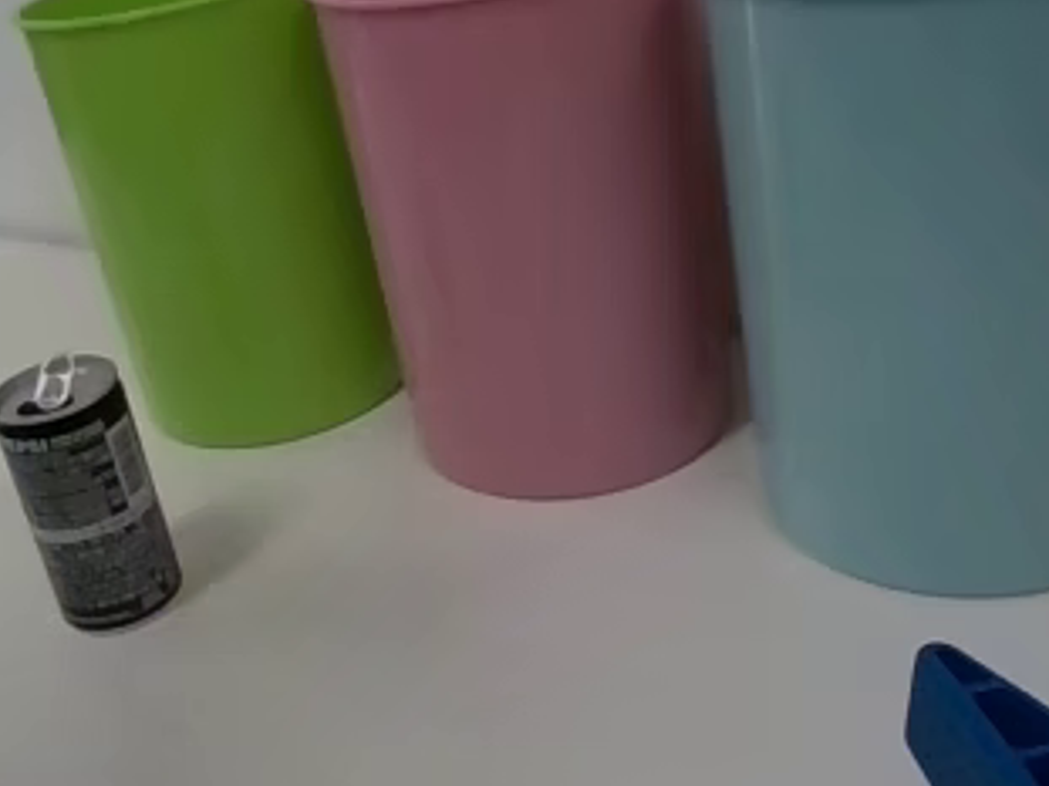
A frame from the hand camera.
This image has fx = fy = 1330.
### Is it false that the lime green bin at <204, 136> sits right of the photo's centre?
yes

### Which side of the image, right or left, is farther from the lime green bin at <204, 136>?
right

### If a pan meant to centre the light blue bin at <956, 190> went the wrong way, which edge of the view would the light blue bin at <956, 190> drift toward, right or left?
right

